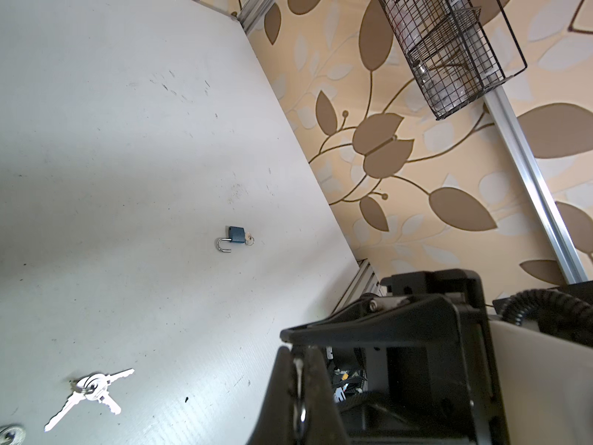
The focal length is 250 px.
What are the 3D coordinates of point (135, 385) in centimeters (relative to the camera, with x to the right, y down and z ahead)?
(-16.5, 15.7, 25.8)

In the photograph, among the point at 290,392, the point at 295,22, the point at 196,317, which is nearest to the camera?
the point at 290,392

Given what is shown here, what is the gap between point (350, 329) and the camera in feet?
0.374

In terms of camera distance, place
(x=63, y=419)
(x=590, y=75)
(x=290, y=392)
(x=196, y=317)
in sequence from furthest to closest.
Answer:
(x=590, y=75) → (x=196, y=317) → (x=63, y=419) → (x=290, y=392)

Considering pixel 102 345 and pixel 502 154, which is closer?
pixel 102 345

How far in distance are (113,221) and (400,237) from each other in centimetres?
63.0

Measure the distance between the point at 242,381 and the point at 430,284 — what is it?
0.977 ft

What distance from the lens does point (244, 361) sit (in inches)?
13.84

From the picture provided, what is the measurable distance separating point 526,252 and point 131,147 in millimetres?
776

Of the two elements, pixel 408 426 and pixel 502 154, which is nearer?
pixel 408 426

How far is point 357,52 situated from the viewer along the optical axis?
0.601 m

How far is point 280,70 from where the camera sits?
0.717 meters

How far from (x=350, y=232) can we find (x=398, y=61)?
42.2 cm

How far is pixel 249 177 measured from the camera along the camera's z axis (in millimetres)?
487

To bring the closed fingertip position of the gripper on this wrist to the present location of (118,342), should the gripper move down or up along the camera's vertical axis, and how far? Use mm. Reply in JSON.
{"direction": "down", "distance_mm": 66}

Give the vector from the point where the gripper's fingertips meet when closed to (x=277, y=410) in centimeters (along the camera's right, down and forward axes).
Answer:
(-0.6, -0.5, -3.0)

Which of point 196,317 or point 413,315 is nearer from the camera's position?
point 413,315

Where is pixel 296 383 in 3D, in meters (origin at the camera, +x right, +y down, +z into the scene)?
(0.000, 0.047, 0.077)

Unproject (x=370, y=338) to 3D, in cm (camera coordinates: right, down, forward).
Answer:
(3.4, 5.0, 11.2)

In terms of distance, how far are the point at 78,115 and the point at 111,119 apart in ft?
0.108

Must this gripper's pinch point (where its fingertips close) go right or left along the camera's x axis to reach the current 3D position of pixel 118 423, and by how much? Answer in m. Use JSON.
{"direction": "left", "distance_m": 0.171}

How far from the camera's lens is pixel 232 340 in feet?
1.144

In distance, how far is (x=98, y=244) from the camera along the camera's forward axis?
27.6 centimetres

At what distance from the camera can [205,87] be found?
1.580 feet

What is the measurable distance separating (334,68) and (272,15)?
233mm

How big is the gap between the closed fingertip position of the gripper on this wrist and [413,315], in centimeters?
5.9

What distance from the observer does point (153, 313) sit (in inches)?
11.47
